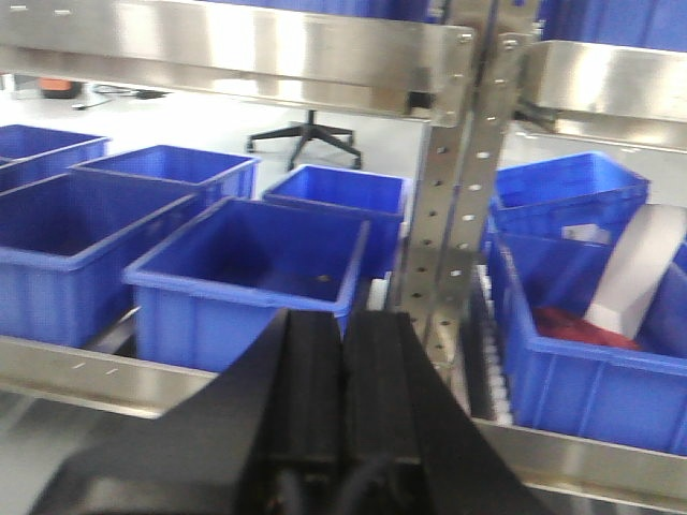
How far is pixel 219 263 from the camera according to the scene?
130.8 centimetres

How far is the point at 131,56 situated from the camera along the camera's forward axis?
2.216 ft

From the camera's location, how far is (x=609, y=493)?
0.835 m

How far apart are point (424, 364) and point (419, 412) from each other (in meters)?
0.015

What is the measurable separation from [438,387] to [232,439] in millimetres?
40

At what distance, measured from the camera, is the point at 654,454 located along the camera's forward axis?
2.593ft

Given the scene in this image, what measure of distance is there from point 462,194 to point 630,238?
501 mm

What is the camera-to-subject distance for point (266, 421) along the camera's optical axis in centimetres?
7.8

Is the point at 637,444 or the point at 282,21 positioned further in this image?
the point at 637,444

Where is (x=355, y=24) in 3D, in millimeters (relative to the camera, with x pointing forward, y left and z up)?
(630, -28, 247)

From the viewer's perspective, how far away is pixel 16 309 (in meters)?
0.937

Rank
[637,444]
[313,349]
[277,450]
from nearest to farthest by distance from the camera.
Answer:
[277,450]
[313,349]
[637,444]

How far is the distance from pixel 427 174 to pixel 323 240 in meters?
0.564

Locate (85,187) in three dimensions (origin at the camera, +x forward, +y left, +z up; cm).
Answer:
(139.1, 63.7, 12.2)

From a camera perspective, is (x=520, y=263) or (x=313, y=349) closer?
(x=313, y=349)

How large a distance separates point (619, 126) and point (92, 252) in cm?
84.5

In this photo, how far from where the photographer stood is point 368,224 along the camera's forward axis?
4.060 feet

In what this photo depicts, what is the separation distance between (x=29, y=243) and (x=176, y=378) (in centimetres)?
66.7

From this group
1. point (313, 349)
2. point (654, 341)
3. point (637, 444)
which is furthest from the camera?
point (654, 341)

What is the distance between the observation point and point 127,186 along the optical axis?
1369 millimetres

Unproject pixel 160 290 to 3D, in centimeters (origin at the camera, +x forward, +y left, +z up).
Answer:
(88.1, 28.2, -9.2)

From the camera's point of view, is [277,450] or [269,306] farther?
[269,306]

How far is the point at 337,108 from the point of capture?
67.3cm
